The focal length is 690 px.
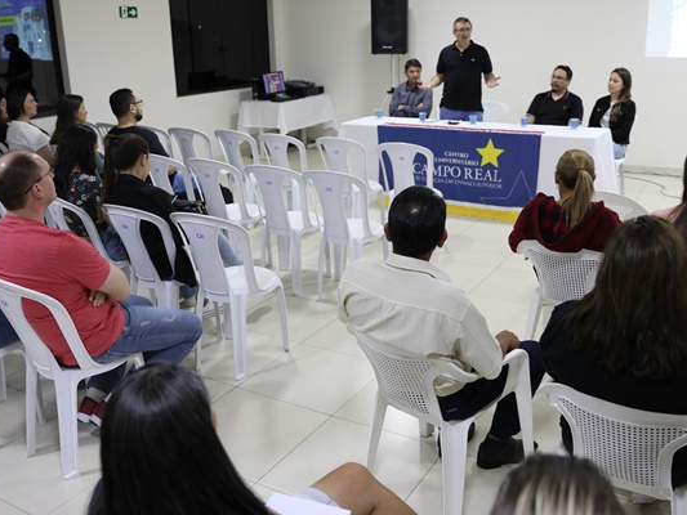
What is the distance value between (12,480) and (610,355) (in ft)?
7.11

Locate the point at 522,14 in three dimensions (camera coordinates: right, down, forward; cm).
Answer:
(195, -264, 752)

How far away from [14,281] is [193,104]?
6.13 meters

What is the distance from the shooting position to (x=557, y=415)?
284 centimetres

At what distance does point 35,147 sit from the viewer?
5.19 m

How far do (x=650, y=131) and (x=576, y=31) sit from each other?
130 centimetres

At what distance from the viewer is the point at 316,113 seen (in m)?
9.05

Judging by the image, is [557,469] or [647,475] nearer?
[557,469]

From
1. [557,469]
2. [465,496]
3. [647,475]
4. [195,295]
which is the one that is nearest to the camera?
[557,469]

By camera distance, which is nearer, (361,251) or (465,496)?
(465,496)

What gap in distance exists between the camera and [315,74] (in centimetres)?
927

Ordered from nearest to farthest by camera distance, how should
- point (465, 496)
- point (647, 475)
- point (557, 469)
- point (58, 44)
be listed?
1. point (557, 469)
2. point (647, 475)
3. point (465, 496)
4. point (58, 44)

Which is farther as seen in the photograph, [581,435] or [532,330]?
[532,330]

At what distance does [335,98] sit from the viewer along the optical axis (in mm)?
9222

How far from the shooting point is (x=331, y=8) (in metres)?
8.87

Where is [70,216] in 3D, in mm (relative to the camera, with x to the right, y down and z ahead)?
(-1423, -212, 3640)

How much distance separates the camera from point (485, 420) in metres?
2.86

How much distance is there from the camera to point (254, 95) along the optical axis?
28.5ft

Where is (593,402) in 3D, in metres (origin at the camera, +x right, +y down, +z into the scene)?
(0.64, 0.37, 1.78)

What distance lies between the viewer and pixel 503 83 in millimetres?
7828

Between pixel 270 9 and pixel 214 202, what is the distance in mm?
5655

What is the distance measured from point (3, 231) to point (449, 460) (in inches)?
67.0

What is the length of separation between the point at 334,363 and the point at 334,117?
6307 millimetres
